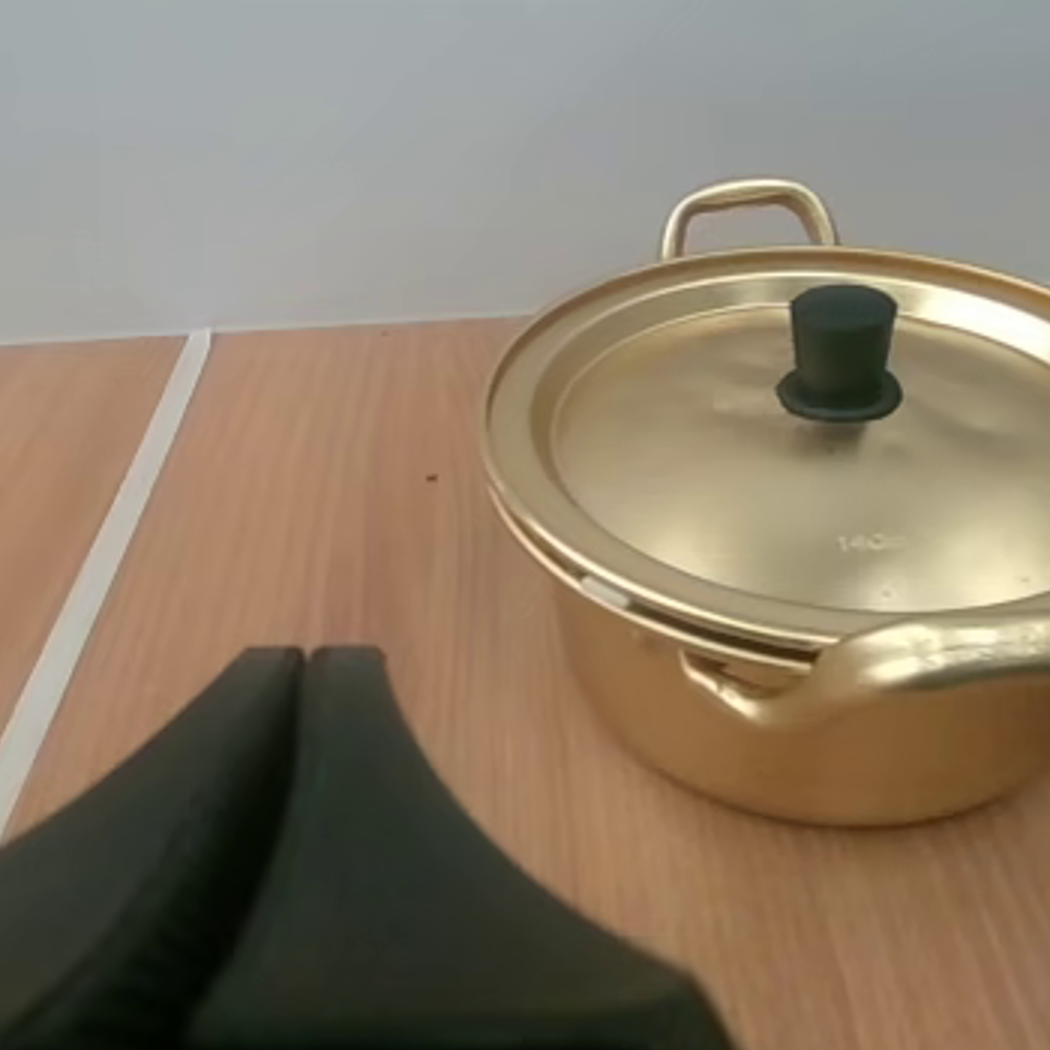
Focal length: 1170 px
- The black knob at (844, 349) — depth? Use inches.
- The black knob at (844, 349) lies at roughly 10.2 in from the camera.
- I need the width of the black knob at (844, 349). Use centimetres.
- The physical width of the black knob at (844, 349) comes out to 2.1 cm.
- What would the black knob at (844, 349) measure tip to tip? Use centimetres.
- Judging from the image, the black knob at (844, 349) is about 3.1 cm long.
